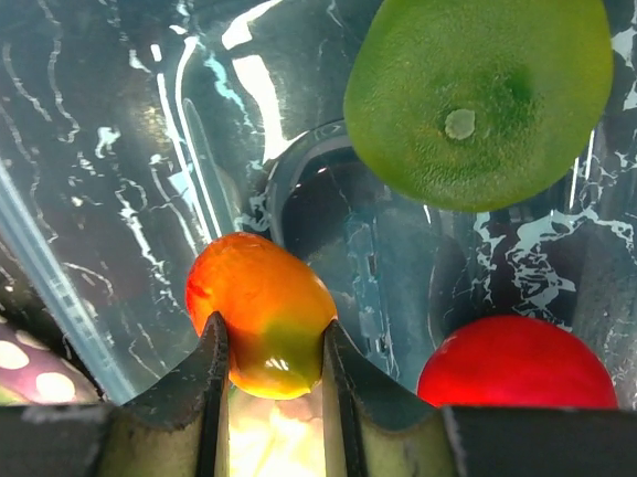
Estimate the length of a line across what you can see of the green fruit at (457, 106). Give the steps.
True size ≈ 7.1 cm
Endpoints: (343, 106), (605, 106)
Size in the image = 605 - 343 = 262 px
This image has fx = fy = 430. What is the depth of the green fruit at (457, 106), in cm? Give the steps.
Depth = focal length * true size / size in the image = 430 * 7.1 / 262 = 11.7 cm
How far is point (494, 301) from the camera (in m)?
0.21
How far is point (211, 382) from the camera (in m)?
0.09
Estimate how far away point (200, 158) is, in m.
0.22
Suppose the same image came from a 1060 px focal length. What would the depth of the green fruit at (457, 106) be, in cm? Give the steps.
Depth = focal length * true size / size in the image = 1060 * 7.1 / 262 = 28.7 cm
